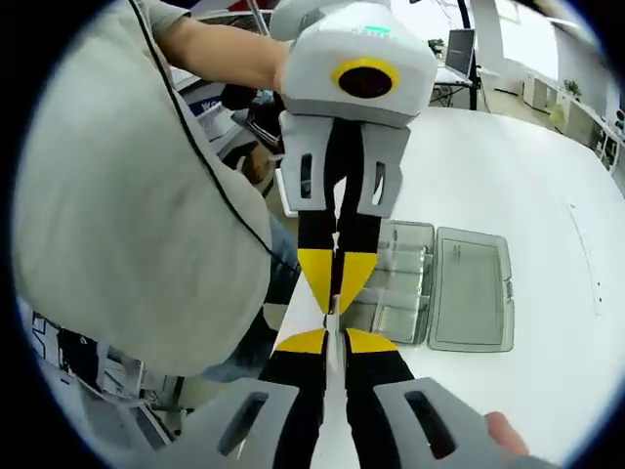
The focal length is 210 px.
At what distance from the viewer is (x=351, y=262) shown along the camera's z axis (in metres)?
0.121

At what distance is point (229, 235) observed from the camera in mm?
230

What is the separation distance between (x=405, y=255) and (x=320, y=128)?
23.7 centimetres

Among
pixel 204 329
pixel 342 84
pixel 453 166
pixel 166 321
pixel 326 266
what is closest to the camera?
pixel 342 84

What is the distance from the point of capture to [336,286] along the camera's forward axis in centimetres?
12.7

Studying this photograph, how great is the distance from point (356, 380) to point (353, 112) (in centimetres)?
12.5

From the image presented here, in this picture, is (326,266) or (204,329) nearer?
(326,266)

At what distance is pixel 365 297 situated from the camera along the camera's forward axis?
25.5cm

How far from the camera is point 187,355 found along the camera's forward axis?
179 millimetres

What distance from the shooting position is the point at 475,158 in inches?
14.74

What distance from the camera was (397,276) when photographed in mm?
278

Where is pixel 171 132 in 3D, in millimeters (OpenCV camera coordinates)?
(-148, -99, 133)

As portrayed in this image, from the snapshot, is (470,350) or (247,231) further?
(247,231)

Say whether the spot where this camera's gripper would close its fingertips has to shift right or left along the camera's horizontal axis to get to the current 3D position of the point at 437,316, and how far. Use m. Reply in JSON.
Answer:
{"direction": "right", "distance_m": 0.116}

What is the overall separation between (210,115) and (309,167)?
149.2 centimetres

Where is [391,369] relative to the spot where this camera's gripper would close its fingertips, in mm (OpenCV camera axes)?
(13, -4, -63)

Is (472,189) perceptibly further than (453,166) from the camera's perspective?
No

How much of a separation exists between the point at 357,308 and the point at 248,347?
7.99 inches

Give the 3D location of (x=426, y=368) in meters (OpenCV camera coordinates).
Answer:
(0.119, 0.159, 0.191)

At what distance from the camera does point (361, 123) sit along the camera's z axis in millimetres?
110

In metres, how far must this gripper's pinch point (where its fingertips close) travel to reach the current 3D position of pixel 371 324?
0.141

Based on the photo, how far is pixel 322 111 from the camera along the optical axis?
0.099m

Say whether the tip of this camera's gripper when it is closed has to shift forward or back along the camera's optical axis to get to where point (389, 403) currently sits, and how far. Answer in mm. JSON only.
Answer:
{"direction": "back", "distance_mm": 83}

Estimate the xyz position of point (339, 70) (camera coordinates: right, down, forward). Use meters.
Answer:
(0.005, -0.071, 0.066)

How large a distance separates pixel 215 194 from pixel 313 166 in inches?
5.95

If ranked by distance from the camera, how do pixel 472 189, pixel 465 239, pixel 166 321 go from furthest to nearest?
pixel 472 189 > pixel 465 239 > pixel 166 321

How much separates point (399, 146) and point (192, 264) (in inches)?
8.34
